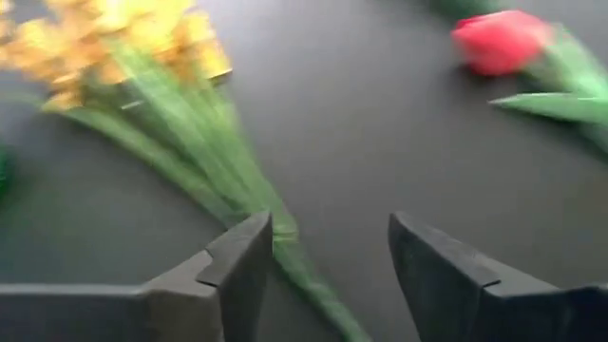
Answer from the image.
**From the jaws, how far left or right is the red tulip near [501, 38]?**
Right by 11.4 cm.

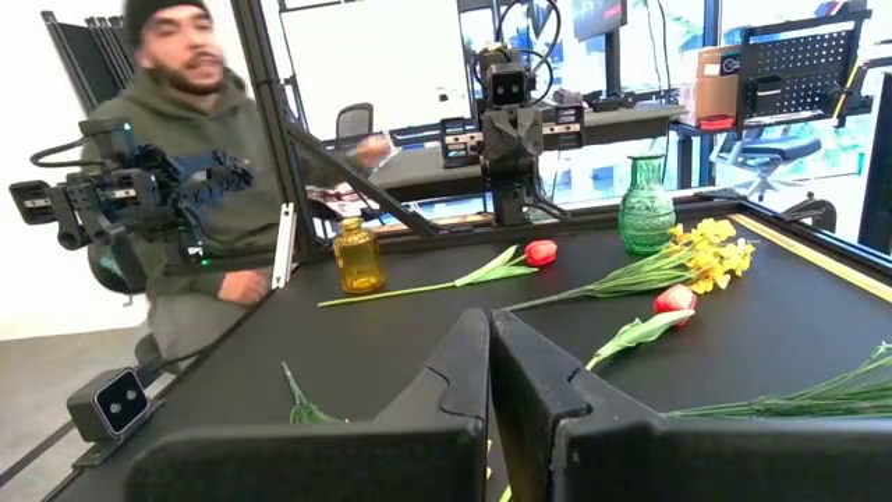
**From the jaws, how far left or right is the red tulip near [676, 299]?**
Right by 20.2 cm.

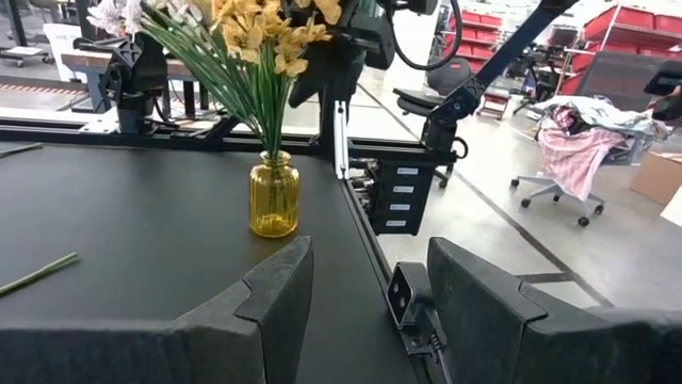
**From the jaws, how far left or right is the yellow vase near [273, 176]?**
Left by 9.1 cm.

